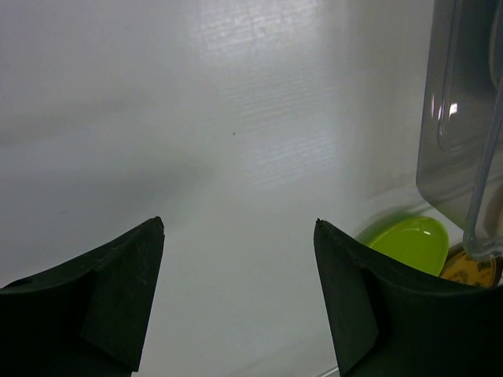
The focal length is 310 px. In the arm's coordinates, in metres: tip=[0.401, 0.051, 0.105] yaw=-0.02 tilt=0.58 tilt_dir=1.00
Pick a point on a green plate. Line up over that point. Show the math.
Green plate: pixel (409, 244)
Spot straight below the gripper: (204, 169)
Gap right in the image ≈ 0.233 m
Gap up in the image ≈ -0.121 m
Image right, in the arm's axes = (cos(yaw), sin(yaw)) = (cos(-0.02), sin(-0.02)) = (1.000, -0.020)
Image up, in the arm's axes = (-sin(yaw), cos(yaw)) = (0.020, 1.000)
Move = gap right × image right + gap up × image up = 0.233 × (1.000, -0.020) + (-0.121) × (0.020, 1.000) = (0.231, -0.126) m
New position = tip + move = (0.401, 0.051) + (0.231, -0.126) = (0.632, -0.075) m
Distance to move = √(0.231² + (-0.126)²) = 0.263 m
Lined up before the move (within 0.02 m)? 0.263 ≥ 0.02, so no
